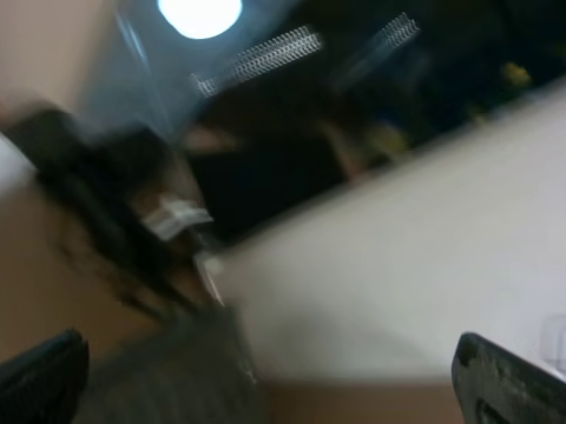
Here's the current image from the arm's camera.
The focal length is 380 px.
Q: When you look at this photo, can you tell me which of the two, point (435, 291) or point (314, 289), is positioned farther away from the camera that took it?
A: point (314, 289)
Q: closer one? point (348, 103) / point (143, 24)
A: point (348, 103)
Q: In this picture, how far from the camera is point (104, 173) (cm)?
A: 41.3 cm
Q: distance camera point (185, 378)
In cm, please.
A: 62.0 cm
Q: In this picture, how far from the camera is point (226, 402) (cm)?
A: 66.9 cm
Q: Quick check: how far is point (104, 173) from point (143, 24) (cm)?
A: 78.1 cm
